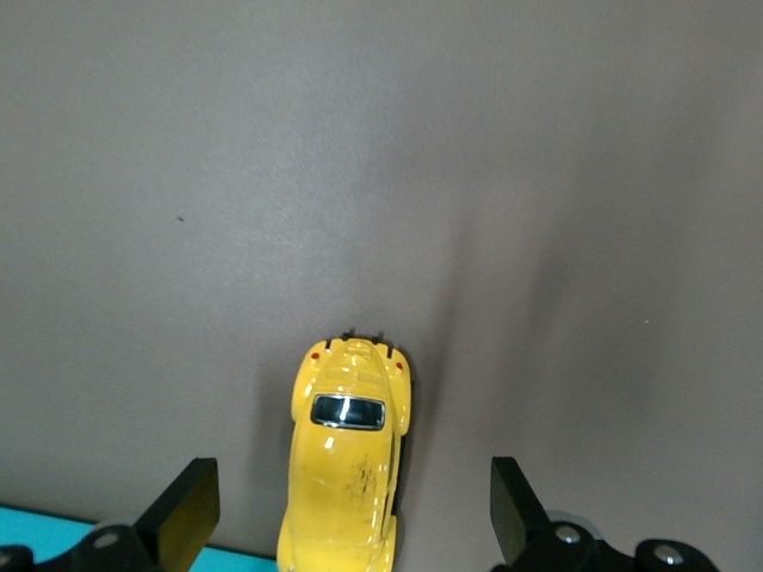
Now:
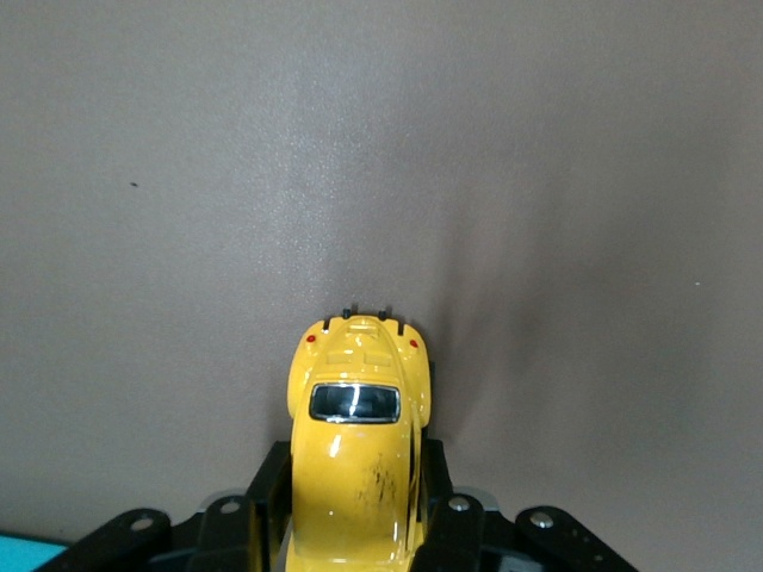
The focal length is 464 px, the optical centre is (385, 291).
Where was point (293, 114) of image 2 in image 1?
[319, 168]
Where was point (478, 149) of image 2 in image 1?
[471, 204]
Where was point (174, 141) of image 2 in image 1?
[217, 184]
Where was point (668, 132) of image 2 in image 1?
[625, 198]
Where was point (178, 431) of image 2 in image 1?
[205, 430]
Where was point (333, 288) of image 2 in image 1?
[345, 313]
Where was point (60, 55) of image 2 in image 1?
[125, 109]
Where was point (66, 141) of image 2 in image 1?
[124, 180]
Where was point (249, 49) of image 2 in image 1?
[285, 113]
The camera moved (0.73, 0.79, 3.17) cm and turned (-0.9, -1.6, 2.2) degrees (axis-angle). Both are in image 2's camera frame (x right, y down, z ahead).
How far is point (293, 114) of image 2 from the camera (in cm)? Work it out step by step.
In image 1: (319, 168)
Lens distortion: small
Corrected for the turn = (319, 168) rotated by (0.9, 1.6, -2.2) degrees = (327, 163)
Disparity in y = 163 − 114 = 49 px
Pixels from centre = 163 − 291 = -128 px
Depth = (focal length × move down − pixels from centre × move ahead) ÷ disparity = (464 × 0.79 − (-128) × 3.17) ÷ 49 = (366.56 − (-405.76)) ÷ 49 = 772.32 ÷ 49 = 15.8 cm
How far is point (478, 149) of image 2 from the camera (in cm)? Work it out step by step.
In image 1: (471, 204)
Lens distortion: small
Corrected for the turn = (471, 204) rotated by (0.9, 1.6, -2.2) degrees = (481, 192)
Disparity in y = 192 − 149 = 43 px
Pixels from centre = 192 − 291 = -99 px
Depth = (focal length × move down − pixels from centre × move ahead) ÷ disparity = (464 × 0.79 − (-99) × 3.17) ÷ 43 = (366.56 − (-313.83)) ÷ 43 = 680.39 ÷ 43 = 15.8 cm
